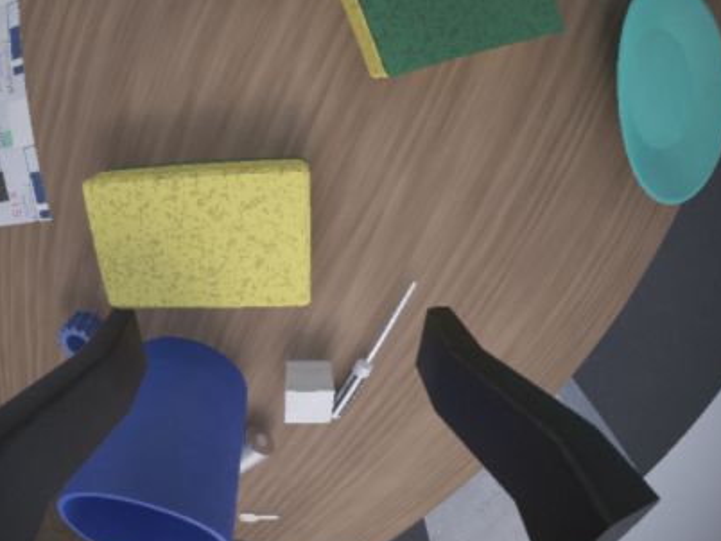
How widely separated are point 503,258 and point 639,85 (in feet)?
0.496

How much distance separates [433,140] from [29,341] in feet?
0.969

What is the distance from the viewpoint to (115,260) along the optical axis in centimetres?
16.3

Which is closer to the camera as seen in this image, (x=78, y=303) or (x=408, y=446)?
(x=78, y=303)

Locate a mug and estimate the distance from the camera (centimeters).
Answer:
(167, 464), 14.3 centimeters

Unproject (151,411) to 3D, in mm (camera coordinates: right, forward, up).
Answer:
(-99, 164, -72)

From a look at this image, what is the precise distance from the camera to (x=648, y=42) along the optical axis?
18.0 centimetres

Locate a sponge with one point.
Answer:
(203, 233)

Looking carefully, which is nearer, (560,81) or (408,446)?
(560,81)

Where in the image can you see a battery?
(255, 446)

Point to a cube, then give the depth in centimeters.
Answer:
[309, 393], 21.9 centimeters

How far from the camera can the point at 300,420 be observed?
0.229 metres

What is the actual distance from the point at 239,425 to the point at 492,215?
0.189 meters

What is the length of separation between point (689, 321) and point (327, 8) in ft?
9.017

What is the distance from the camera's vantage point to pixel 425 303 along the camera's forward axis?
23.7 centimetres

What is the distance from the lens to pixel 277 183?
0.162m

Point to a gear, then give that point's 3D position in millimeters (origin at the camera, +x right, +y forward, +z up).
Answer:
(79, 326), at (-164, 188, -37)

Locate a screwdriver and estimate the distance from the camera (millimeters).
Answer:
(364, 364), 240 millimeters

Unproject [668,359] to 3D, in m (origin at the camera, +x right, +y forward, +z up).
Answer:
(2.020, 1.973, -0.591)

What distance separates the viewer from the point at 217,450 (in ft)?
0.565

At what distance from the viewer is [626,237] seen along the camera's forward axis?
0.248 meters

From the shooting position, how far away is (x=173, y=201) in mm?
156
